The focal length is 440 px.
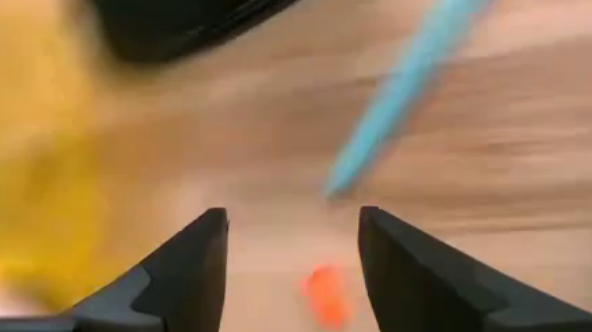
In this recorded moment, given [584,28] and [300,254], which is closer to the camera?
[584,28]

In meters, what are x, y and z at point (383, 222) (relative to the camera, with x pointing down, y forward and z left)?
(0.012, 0.097, -0.018)

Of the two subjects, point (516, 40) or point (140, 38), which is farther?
point (140, 38)

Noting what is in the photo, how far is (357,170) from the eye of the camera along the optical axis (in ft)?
0.644

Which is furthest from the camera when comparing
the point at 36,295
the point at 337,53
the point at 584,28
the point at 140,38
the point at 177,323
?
the point at 36,295

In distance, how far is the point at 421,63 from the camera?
0.185 m

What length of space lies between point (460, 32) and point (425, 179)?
0.061 metres

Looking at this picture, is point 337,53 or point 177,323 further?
point 337,53

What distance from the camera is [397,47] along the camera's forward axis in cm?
18.8

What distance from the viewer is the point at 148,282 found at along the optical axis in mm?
65

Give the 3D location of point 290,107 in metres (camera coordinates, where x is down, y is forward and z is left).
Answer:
(-0.028, 0.206, 0.003)

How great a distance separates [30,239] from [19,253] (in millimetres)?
15

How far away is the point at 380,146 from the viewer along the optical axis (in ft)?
0.631

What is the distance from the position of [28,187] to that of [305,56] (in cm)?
20.2

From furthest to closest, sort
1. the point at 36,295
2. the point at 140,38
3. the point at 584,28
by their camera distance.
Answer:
the point at 36,295 > the point at 140,38 > the point at 584,28

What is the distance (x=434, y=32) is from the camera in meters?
0.183

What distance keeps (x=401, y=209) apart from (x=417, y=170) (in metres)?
0.018

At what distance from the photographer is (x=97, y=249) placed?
0.822 feet

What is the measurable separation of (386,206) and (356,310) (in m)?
0.048

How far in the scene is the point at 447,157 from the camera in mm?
183

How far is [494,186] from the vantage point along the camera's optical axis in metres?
0.178

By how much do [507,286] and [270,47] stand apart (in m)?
0.164

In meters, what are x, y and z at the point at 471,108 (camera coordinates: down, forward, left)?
(-0.023, 0.180, -0.069)
